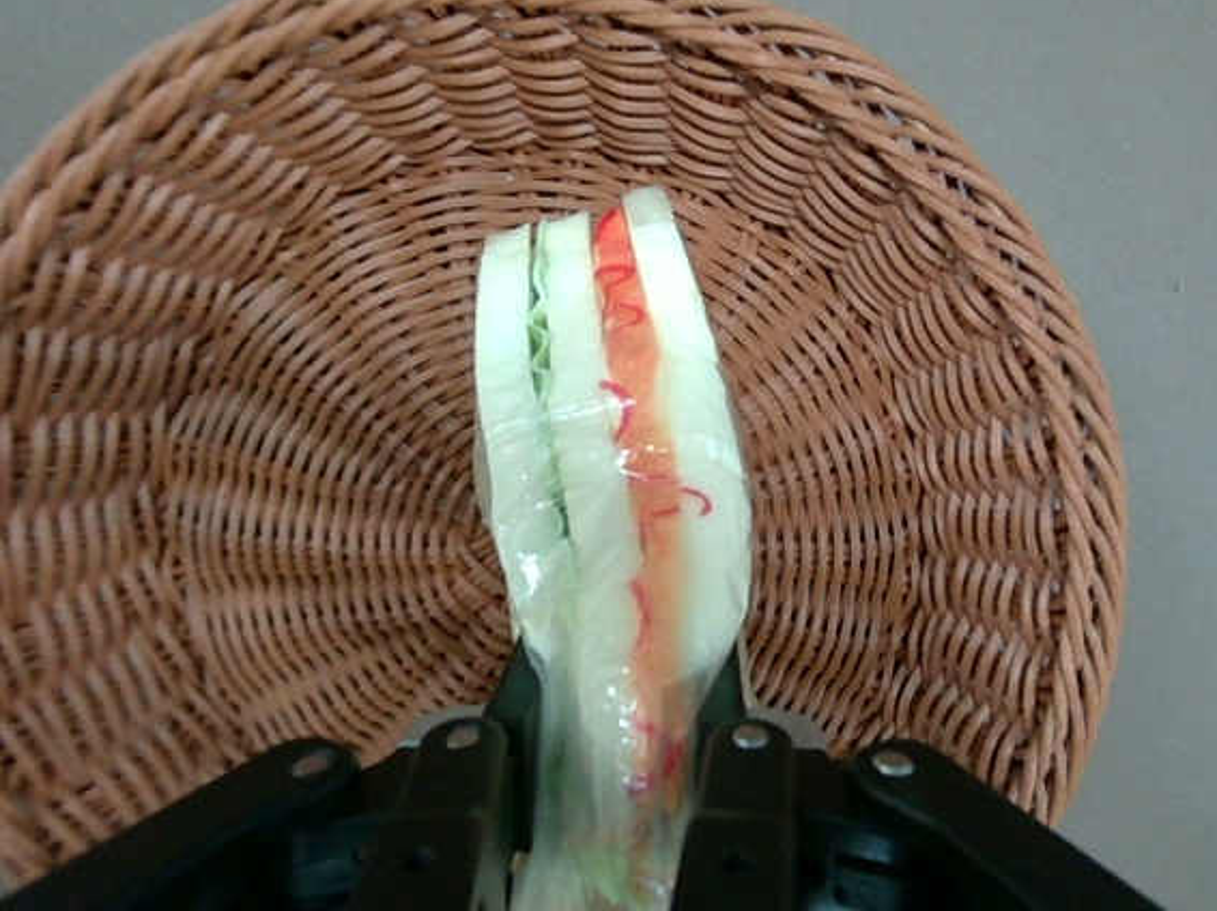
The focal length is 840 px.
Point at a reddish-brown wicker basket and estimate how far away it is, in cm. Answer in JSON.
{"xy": [259, 420], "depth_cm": 23.4}
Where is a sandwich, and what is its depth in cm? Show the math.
Position in the image: (609, 527)
Opposite edges: (501, 562), (752, 540)
Size in the image = √((752 − 501)² + (562 − 540)²) = 252 px
True size ≈ 4.3 cm
Depth = focal length × true size ÷ size in the image = 840 × 4.3 ÷ 252 = 14.3 cm
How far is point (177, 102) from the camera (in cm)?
18.3
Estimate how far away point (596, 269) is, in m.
0.164
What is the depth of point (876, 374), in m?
0.241
